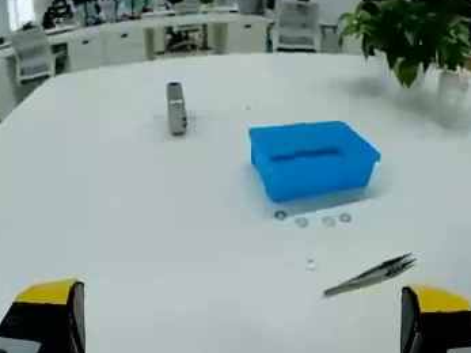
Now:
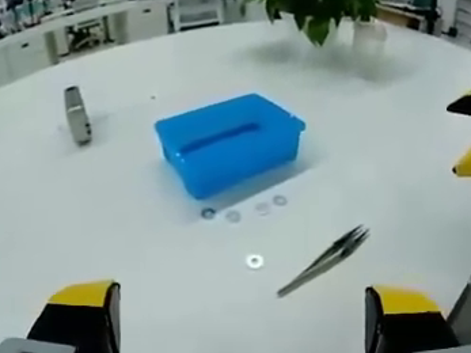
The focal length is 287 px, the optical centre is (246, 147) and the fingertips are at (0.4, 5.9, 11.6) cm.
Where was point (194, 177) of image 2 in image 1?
[276, 183]
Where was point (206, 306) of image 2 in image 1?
[259, 291]
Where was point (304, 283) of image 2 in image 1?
[349, 290]
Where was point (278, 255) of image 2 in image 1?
[332, 262]
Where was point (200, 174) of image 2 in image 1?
[281, 182]
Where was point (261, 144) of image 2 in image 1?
[339, 166]
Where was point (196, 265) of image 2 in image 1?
[259, 255]
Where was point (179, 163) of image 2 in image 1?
[265, 169]
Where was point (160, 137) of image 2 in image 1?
[252, 143]
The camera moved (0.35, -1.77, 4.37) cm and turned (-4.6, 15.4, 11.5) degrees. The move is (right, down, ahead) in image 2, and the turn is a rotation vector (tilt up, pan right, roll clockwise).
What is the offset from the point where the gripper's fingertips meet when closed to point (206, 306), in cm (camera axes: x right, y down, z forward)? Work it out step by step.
Same point in image 1: (259, 291)
Lens distortion: too large to triangulate
Depth by eye ≈ 21.7 cm
Right of the camera ≈ -3.3 cm
Down from the camera ≈ 13.5 cm
Offset = (right, down, depth) − fingertips = (-3.3, 13.5, 21.7) − (0.4, 5.9, 11.6) = (-3.7, 7.6, 10.1) cm
Between the fingers? no
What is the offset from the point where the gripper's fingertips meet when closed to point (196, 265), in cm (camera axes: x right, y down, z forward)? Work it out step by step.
Same point in image 1: (259, 255)
Lens distortion: too large to triangulate
Depth by eye ≈ 25.2 cm
Right of the camera ≈ -4.7 cm
Down from the camera ≈ 11.1 cm
Offset = (right, down, depth) − fingertips = (-4.7, 11.1, 25.2) − (0.4, 5.9, 11.6) = (-5.1, 5.2, 13.6) cm
Between the fingers? no
